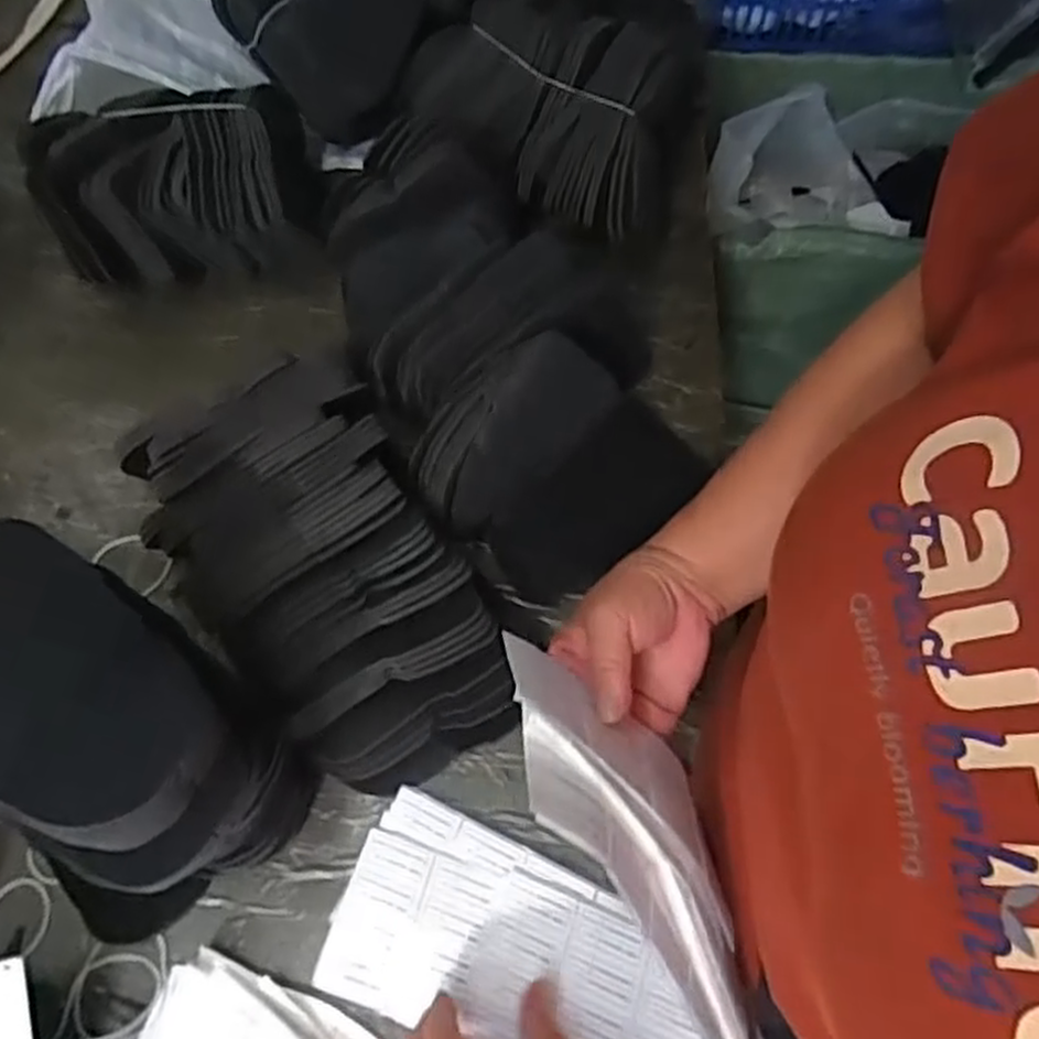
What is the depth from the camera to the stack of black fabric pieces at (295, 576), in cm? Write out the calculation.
Opposite edges: (218, 400), (435, 773)
Actual span across the view ≈ 28.8 cm
Apparent span = √((435 - 218)² + (773 - 400)²) = 432 px
Focal length ≈ 820 px
Distance = focal length × actual span / apparent span = 820 × 28.8 / 432 = 54.7 cm
